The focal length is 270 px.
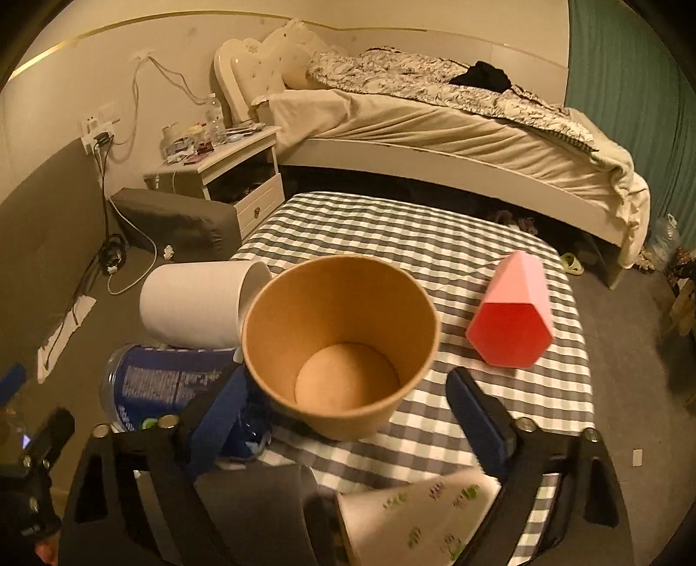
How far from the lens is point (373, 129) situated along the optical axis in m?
0.939

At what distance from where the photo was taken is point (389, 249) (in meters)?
0.284

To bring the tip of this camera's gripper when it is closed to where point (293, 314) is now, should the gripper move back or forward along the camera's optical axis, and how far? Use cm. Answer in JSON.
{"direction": "forward", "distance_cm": 2.4}

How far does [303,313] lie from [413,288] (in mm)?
66

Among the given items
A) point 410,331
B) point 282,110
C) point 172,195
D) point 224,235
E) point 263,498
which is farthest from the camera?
point 282,110

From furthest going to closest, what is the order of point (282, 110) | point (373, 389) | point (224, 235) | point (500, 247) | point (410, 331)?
point (282, 110), point (224, 235), point (500, 247), point (373, 389), point (410, 331)

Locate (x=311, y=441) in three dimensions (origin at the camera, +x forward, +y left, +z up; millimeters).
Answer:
(156, 24, -98)

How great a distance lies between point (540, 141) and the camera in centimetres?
70.2

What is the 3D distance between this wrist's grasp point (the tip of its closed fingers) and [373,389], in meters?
0.045

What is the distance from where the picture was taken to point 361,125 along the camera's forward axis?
94.8 centimetres

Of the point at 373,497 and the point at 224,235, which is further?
the point at 224,235

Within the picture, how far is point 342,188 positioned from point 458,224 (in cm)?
110.7

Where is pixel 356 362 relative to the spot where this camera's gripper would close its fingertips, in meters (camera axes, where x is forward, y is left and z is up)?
(0.048, -0.005, -0.010)

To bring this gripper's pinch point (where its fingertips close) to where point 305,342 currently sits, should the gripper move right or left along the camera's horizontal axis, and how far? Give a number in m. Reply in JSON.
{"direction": "left", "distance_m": 0.028}

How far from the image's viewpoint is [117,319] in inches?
18.69

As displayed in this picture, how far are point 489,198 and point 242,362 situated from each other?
50.84 inches

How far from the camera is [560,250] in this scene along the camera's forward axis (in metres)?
1.059

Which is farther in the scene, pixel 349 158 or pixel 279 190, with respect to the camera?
pixel 279 190

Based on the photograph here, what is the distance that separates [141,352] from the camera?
127 millimetres

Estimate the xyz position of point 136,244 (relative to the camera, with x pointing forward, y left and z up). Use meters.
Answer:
(0.666, 0.688, 0.156)

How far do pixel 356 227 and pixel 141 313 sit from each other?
0.804 feet

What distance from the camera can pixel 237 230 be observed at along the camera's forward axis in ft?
1.878

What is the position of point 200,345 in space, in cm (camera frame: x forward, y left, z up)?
(15.8, 9.8, -3.5)

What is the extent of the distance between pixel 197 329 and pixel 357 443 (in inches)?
5.00

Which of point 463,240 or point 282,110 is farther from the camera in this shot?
point 282,110

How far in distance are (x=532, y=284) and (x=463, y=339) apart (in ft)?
0.240

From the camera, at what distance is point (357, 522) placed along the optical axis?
79 mm
